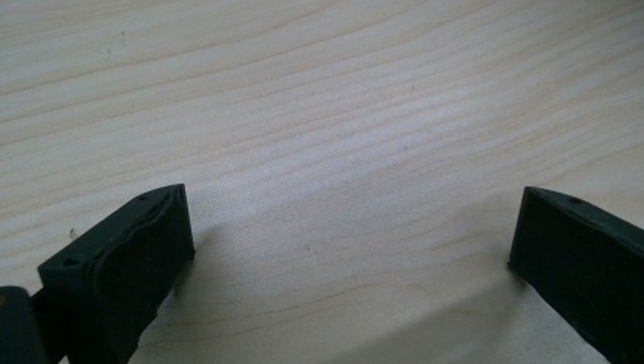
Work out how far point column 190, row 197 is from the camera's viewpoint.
0.105 metres from the camera.
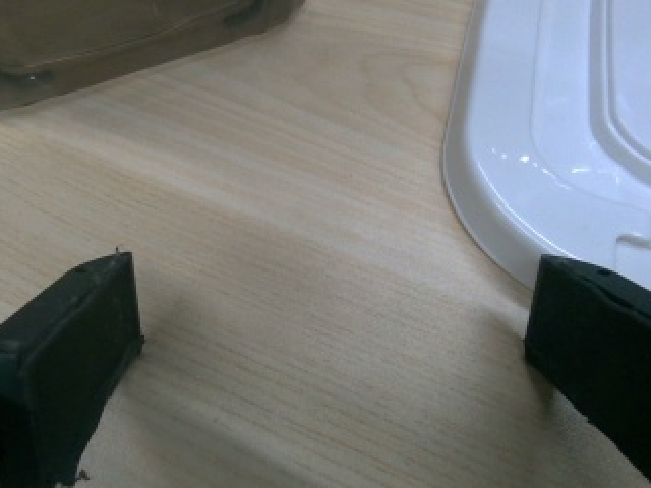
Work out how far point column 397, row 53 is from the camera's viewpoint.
0.147 metres from the camera.
